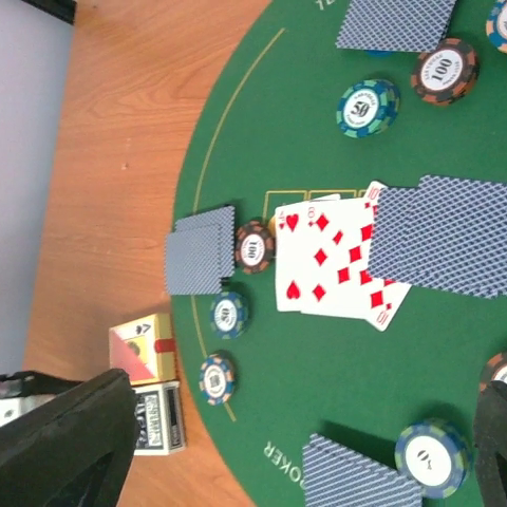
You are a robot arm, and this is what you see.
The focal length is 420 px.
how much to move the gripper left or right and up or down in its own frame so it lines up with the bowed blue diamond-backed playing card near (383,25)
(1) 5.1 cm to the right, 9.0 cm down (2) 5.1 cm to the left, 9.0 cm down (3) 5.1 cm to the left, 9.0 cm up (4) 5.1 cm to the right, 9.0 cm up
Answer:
4
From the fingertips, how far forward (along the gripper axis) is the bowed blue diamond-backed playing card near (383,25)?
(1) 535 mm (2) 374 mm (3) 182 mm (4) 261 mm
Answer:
4
